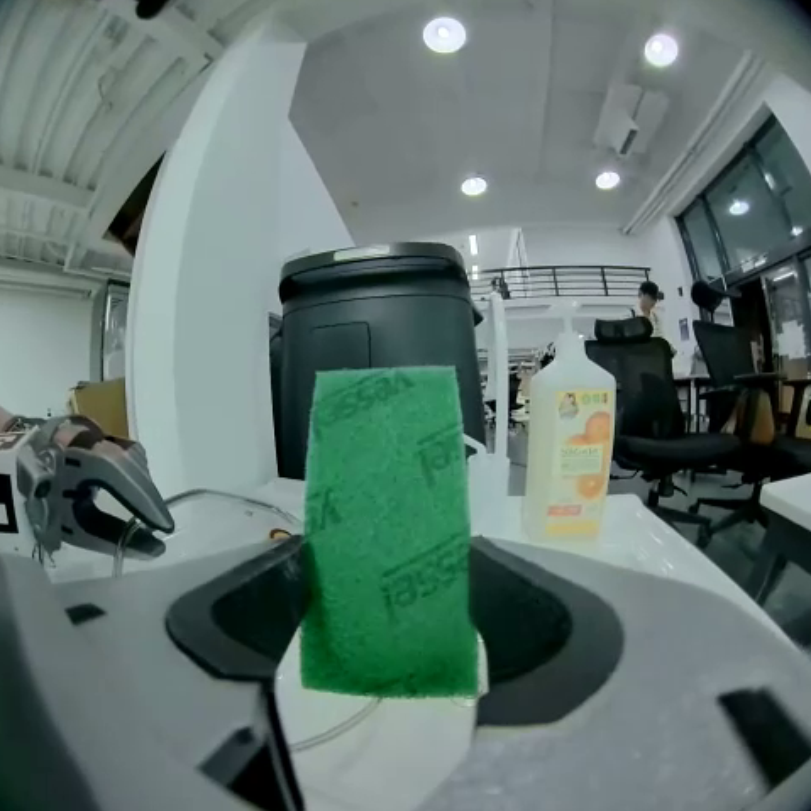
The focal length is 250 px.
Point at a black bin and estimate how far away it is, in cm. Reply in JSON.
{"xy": [388, 305], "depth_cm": 56.9}
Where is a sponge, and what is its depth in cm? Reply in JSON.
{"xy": [388, 630], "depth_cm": 7.9}
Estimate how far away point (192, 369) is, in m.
0.392
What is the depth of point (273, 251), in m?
0.569
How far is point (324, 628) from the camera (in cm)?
8.0
